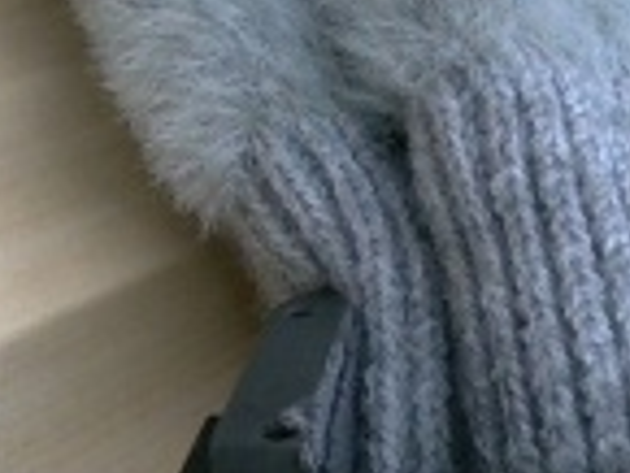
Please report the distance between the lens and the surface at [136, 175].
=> Approximately 5.9 inches.
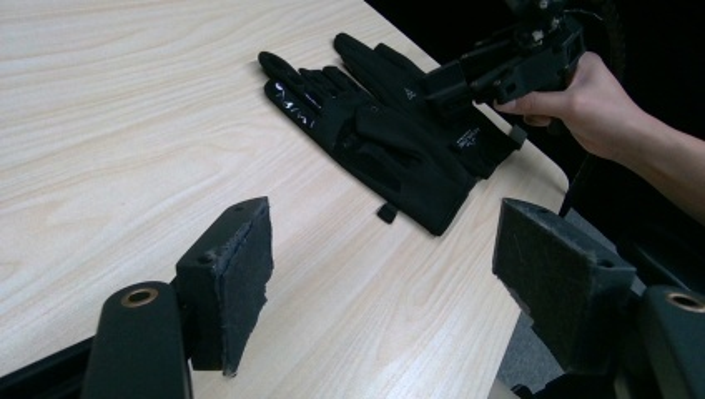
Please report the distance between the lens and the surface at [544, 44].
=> Approximately 11.9 inches.
